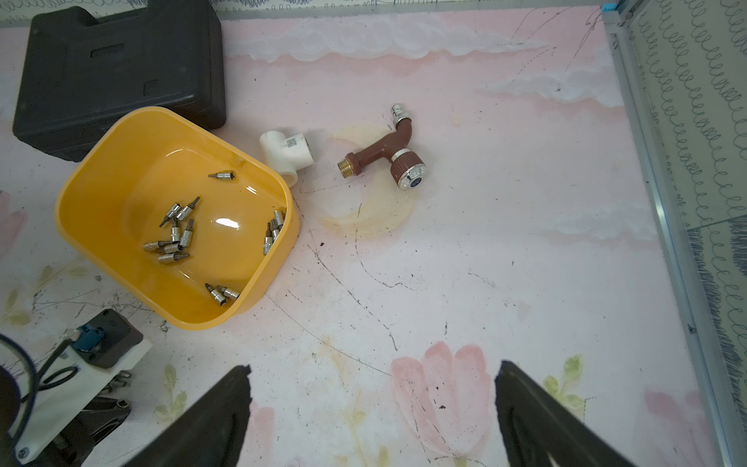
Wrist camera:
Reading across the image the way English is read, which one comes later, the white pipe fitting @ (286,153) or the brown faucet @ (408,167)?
The brown faucet

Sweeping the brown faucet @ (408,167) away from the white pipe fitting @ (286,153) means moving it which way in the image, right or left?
Right

